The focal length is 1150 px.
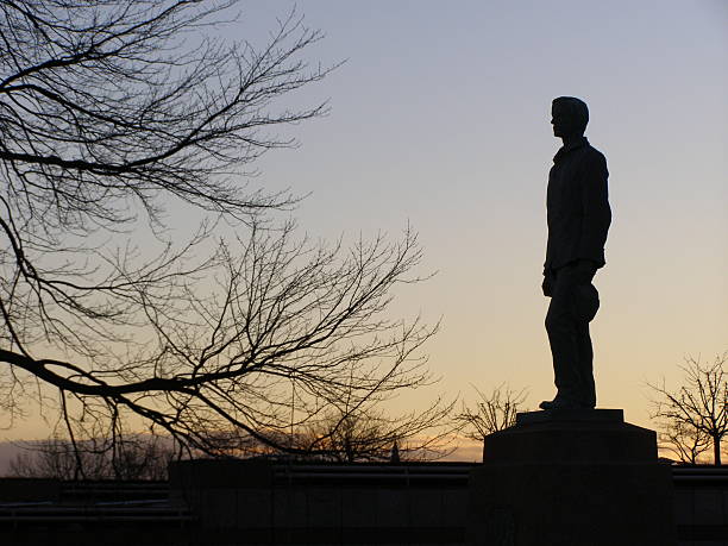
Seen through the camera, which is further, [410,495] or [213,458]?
[410,495]

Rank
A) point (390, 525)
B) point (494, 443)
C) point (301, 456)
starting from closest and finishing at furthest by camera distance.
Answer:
1. point (301, 456)
2. point (494, 443)
3. point (390, 525)

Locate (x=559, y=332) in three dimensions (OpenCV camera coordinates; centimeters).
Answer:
(198, 60, 1162)

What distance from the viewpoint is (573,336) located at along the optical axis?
11.7 metres

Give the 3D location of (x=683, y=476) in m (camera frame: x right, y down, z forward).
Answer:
(5.12, 3.26, 18.39)

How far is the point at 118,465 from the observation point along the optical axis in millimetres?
9906

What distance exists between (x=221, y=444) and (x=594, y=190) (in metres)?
4.64

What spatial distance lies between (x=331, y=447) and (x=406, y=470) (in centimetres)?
809

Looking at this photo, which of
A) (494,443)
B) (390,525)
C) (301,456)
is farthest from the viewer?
(390,525)

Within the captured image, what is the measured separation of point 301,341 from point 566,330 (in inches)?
113

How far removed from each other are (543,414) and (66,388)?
15.4 feet

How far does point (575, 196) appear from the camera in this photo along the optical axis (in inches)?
467

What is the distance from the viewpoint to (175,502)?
17.3 metres

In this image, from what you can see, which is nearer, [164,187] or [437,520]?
[164,187]

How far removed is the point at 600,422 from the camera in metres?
11.4

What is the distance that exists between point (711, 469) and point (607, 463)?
839 cm

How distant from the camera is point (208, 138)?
10.9m

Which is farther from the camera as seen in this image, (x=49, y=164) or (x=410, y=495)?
(x=410, y=495)

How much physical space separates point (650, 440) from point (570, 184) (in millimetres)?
2719

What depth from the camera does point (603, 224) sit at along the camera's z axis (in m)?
11.8

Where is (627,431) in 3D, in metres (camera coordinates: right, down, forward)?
(2.60, 1.56, 11.31)

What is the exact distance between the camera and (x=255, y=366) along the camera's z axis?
33.6ft

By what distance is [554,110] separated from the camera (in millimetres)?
12188
